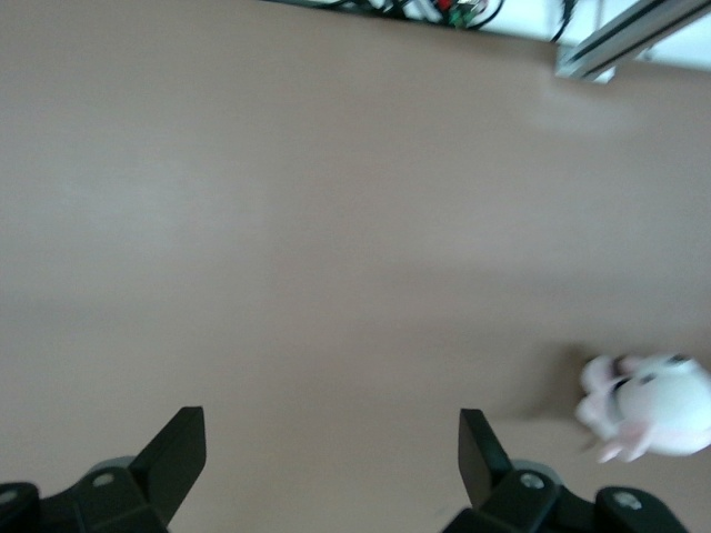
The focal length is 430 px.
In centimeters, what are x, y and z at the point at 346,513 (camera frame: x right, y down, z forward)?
(-1.9, 34.8, 61.3)

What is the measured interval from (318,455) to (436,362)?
0.692ft

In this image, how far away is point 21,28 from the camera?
0.52 metres

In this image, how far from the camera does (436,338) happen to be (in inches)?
23.78

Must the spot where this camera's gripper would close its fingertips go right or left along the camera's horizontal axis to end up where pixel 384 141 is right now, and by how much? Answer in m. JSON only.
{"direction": "right", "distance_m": 0.045}

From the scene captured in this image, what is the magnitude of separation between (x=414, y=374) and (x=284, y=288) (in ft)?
0.71

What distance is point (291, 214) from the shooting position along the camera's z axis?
0.57 m

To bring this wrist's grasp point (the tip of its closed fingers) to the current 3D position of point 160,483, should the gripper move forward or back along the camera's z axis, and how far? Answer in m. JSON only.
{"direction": "back", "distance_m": 0.046}

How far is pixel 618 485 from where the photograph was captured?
0.65m

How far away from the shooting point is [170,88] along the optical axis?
543mm

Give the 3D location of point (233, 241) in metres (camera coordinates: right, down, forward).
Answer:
(-0.165, -0.039, 0.567)

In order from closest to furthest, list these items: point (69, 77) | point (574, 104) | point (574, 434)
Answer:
point (69, 77), point (574, 104), point (574, 434)

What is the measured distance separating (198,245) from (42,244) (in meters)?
0.19

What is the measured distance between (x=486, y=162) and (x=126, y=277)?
504 mm

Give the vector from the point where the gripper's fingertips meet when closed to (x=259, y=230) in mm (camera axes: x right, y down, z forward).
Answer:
(-121, -116, 404)

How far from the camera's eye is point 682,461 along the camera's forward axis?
657mm

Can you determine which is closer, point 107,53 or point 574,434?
point 107,53

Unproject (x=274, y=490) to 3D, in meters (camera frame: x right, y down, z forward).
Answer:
(-0.118, 0.307, 0.600)

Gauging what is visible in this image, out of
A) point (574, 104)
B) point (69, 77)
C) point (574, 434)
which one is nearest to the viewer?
point (69, 77)

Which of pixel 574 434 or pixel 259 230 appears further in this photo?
pixel 574 434

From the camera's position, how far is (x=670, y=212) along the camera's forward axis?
62.2 centimetres

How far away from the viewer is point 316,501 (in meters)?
0.61

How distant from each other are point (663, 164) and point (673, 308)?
211mm

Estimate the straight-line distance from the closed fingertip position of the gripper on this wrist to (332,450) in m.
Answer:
0.48

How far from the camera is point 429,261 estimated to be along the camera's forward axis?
0.59 m

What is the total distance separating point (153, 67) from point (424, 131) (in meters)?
0.36

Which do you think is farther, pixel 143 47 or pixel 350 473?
pixel 350 473
